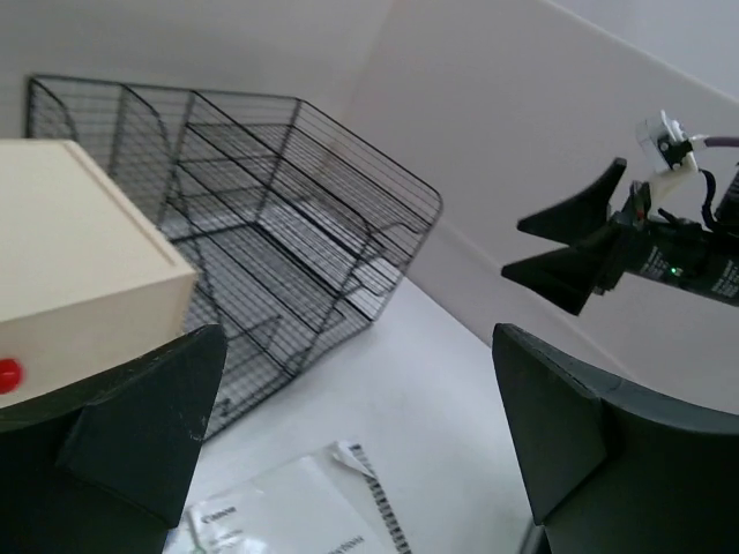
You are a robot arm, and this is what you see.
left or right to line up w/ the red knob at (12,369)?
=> Left, judging by the image.
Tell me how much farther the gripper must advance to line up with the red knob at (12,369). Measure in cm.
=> I'd say 3.4 cm.
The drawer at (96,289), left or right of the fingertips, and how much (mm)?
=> 155 mm to the left to line up with the drawer at (96,289).
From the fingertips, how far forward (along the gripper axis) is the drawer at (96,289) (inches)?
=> About 3.2 in along the axis.
